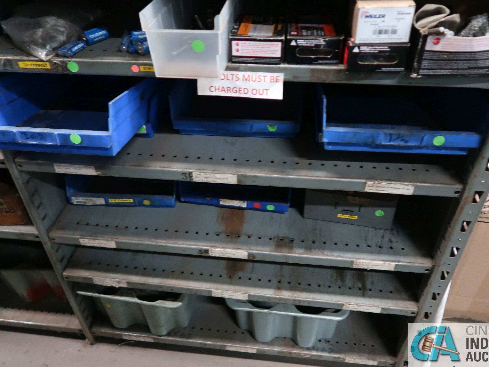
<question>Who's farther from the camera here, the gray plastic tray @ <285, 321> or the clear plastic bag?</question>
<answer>the gray plastic tray</answer>
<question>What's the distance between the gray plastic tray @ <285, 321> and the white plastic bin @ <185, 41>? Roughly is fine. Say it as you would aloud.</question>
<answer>thirty-one inches</answer>
